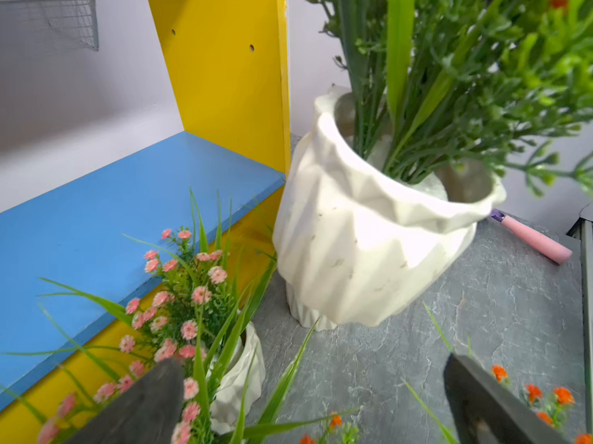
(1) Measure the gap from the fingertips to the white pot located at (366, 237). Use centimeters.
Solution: 4.9 cm away.
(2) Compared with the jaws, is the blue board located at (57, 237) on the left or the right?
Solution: Hmm, left.
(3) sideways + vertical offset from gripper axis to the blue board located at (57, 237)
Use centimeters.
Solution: You'd move 24.0 cm left and 4.6 cm down.
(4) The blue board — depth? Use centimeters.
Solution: Somewhere near 26.2 cm.
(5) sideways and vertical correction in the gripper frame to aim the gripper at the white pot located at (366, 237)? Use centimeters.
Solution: It's 2.2 cm right and 3.5 cm up in the gripper's frame.
